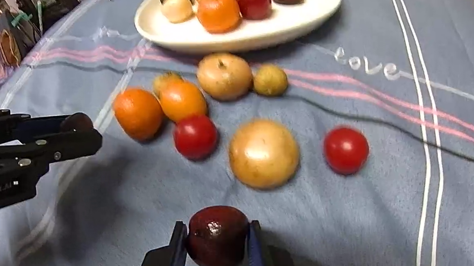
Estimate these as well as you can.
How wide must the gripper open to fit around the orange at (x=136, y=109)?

about 4 centimeters

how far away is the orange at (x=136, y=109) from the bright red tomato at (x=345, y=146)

about 15 centimeters

